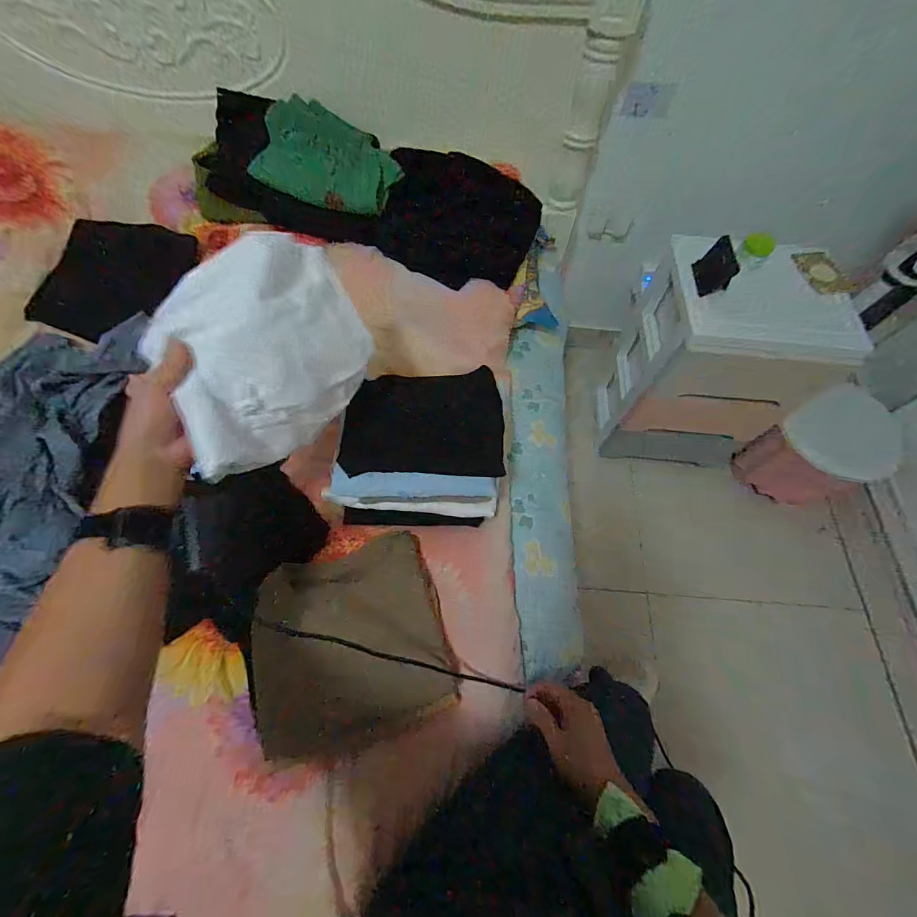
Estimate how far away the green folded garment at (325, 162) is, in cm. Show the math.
Endpoints: (265, 114), (399, 180)
Physical span ≈ 28.2 cm
Span in pixels = √((399 − 265)² + (180 − 114)²) = 149 px
Focal length ≈ 410 px
Depth = focal length × physical span / span in pixels = 410 × 28.2 / 149 = 77.6 cm
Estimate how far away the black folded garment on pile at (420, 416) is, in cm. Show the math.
Endpoints: (343, 420), (504, 424)
Physical span ≈ 23.5 cm
Span in pixels = √((504 − 343)² + (424 − 420)²) = 161 px
Depth = focal length × physical span / span in pixels = 410 × 23.5 / 161 = 59.8 cm
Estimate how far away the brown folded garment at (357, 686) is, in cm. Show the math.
Endpoints: (248, 682), (443, 619)
Physical span ≈ 27.0 cm
Span in pixels = √((443 − 248)² + (682 − 619)²) = 205 px
Depth = focal length × physical span / span in pixels = 410 × 27.0 / 205 = 54.0 cm
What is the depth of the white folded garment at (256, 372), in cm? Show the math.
Endpoints: (173, 397), (351, 300)
Physical span ≈ 21.8 cm
Span in pixels = √((351 − 173)² + (397 − 300)²) = 203 px
Depth = focal length × physical span / span in pixels = 410 × 21.8 / 203 = 44.0 cm
